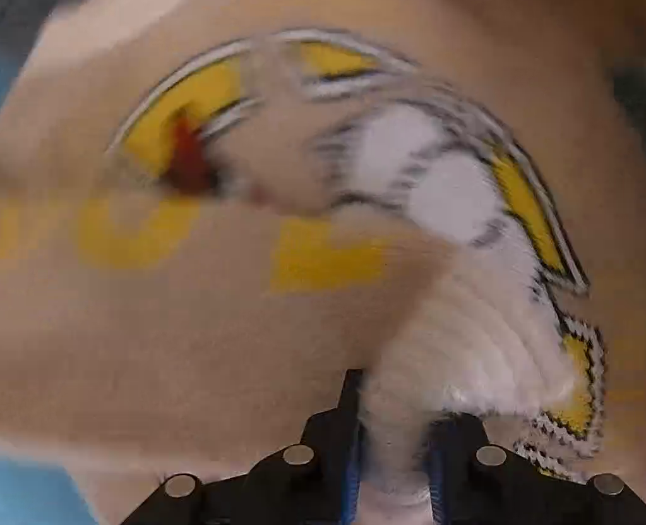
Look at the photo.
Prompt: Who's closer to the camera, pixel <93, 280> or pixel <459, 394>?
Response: pixel <459, 394>

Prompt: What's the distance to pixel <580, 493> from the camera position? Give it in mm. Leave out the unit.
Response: 57

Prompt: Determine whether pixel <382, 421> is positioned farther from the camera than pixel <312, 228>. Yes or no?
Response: No.

